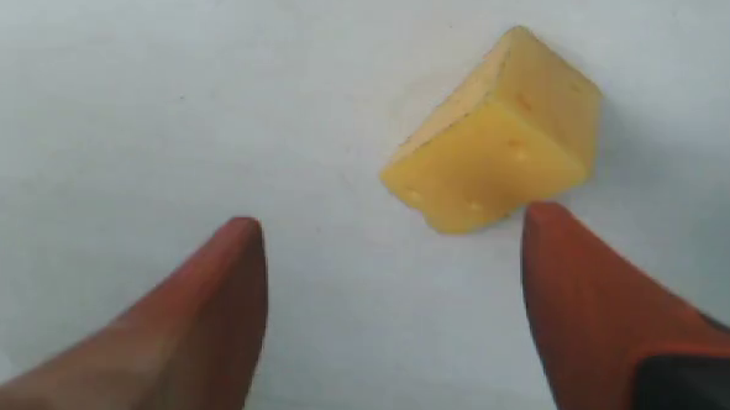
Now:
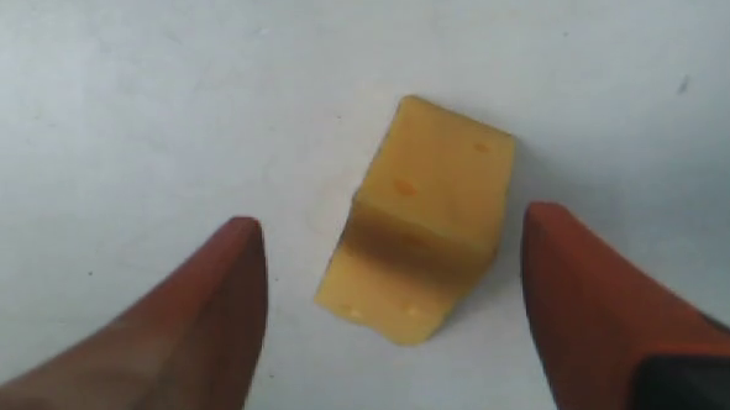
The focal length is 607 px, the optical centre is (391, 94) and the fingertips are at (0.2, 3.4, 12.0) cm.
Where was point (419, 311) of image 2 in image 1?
[481, 207]
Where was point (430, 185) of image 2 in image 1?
[541, 106]
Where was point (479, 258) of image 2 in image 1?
[575, 175]
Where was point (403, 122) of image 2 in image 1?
[517, 47]
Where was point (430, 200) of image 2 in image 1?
[542, 118]
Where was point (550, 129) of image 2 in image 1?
[631, 87]
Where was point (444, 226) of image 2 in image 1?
[551, 141]
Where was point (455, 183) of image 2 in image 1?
[558, 110]
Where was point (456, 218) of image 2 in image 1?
[562, 138]
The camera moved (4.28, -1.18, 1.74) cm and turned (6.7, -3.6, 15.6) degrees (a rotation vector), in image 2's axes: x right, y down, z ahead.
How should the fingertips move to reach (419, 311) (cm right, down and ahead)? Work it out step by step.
Match in image 1: (481, 207)
Lens distortion: small
With the camera's turn undone = (481, 207) rotated by (-6.7, 3.6, -15.6) degrees = (561, 248)
Shift in x = 561 - 419 = 142 px
Pixels from centre = 561 - 391 = 170 px
Depth = (focal length * move right - pixels from centre * move ahead) / shift = (607 * 4.28 - 170 * 1.74) / 142 = (2597.96 - 295.8) / 142 = 2302.16 / 142 = 16.2 cm
Right of the camera = (x - centre x) * depth / focal length = (419 - 391) * 16.2 / 607 = 0.7 cm
Down from the camera = (y - centre y) * depth / focal length = (311 - 94) * 16.2 / 607 = 5.8 cm
Offset = (right, down, depth) - fingertips = (0.7, 5.8, 16.2) - (0.2, 3.4, 12.0) = (0.5, 2.4, 4.2) cm
Between the fingers? no
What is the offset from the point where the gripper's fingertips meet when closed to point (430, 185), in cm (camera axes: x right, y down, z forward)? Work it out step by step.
Match in image 1: (541, 106)
Lens distortion: small
With the camera's turn undone = (541, 106) rotated by (-6.7, 3.6, -15.6) degrees = (590, 130)
Shift in x = 590 - 430 = 160 px
Pixels from centre = 590 - 391 = 199 px
Depth = (focal length * move right - pixels from centre * move ahead) / shift = (607 * 4.28 - 199 * 1.74) / 160 = (2597.96 - 346.26) / 160 = 2251.7 / 160 = 14.1 cm
Right of the camera = (x - centre x) * depth / focal length = (430 - 391) * 14.1 / 607 = 0.9 cm
Down from the camera = (y - centre y) * depth / focal length = (185 - 94) * 14.1 / 607 = 2.1 cm
Offset = (right, down, depth) - fingertips = (0.9, 2.1, 14.1) - (0.2, 3.4, 12.0) = (0.7, -1.3, 2.1) cm
Between the fingers? no
